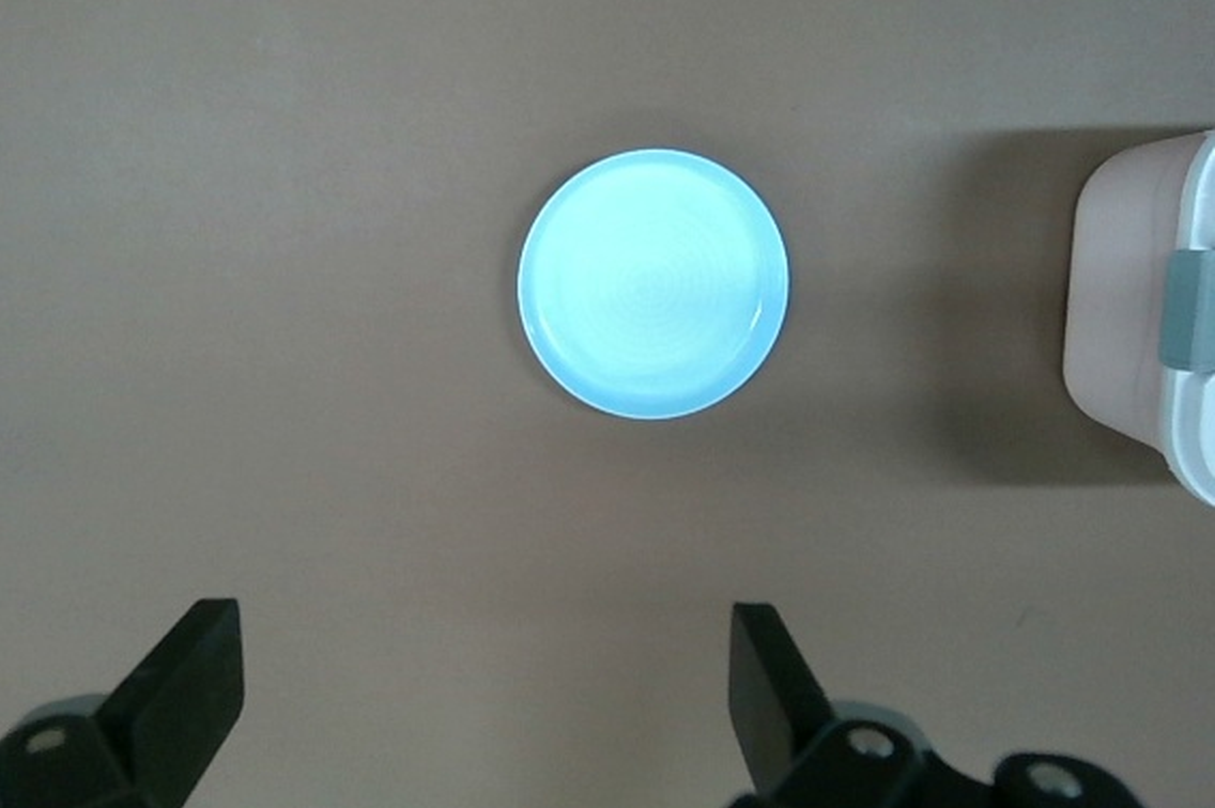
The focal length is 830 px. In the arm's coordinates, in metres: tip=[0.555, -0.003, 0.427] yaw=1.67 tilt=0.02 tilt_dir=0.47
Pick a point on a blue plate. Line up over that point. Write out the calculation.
Blue plate: pixel (651, 283)
Where the gripper would land: (519, 358)
Error right in the picture ≈ 0.094 m
Error up in the picture ≈ 0.052 m
Picture right, in the arm's axes = (cos(yaw), sin(yaw)) = (cos(1.67), sin(1.67)) = (-0.099, 0.995)
Picture up, in the arm's axes = (-sin(yaw), cos(yaw)) = (-0.995, -0.099)
Move = error right * picture right + error up * picture up = 0.094 * (-0.099, 0.995) + 0.052 * (-0.995, -0.099) = (-0.061, 0.088) m
Target = tip + move = (0.555, -0.003) + (-0.061, 0.088) = (0.494, 0.085) m
Distance to move = sqrt((-0.061)^2 + 0.088^2) = 0.107 m
Lined up before the move (within 0.02 m)? 0.107 >= 0.02, so no
